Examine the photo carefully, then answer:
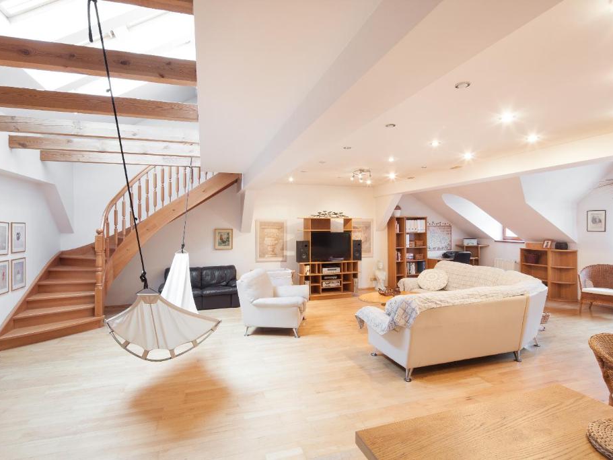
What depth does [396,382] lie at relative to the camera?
311 centimetres

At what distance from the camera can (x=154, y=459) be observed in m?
2.09

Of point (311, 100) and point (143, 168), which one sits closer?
point (311, 100)

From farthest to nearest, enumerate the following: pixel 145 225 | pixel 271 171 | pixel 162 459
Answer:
pixel 145 225, pixel 271 171, pixel 162 459

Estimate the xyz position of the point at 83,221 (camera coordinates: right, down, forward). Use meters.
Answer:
(-4.10, -0.15, 5.92)

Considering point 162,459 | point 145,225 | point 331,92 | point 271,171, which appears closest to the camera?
point 331,92

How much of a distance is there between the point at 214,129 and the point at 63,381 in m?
2.85

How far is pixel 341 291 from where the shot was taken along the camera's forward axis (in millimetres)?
6836

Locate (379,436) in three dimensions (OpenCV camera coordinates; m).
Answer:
(0.21, 0.59, 0.91)

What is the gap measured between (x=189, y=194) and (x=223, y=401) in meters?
3.67

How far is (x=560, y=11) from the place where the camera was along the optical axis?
1.47m

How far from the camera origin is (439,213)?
8.54 metres

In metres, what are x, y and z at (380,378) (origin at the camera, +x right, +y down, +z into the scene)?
(0.73, 1.47, 3.18)

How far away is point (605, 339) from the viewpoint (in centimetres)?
224

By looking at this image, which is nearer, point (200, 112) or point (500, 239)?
point (200, 112)

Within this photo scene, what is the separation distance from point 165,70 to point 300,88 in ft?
2.69

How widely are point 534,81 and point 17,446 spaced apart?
4.36m

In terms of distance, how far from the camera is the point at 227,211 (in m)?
6.73

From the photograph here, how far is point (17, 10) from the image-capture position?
3023 millimetres

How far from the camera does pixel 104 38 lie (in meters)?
4.22

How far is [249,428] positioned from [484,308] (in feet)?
8.20

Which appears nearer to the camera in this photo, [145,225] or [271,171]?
[271,171]

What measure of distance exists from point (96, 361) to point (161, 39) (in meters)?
4.34
